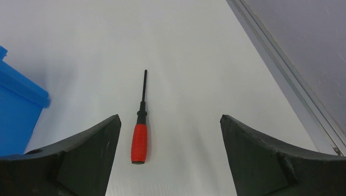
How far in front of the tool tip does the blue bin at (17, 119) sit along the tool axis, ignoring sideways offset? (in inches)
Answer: 2.3 inches
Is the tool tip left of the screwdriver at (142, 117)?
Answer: no
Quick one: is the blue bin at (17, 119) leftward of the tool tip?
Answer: yes
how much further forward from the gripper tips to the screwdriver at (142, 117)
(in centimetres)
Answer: 6.9 centimetres
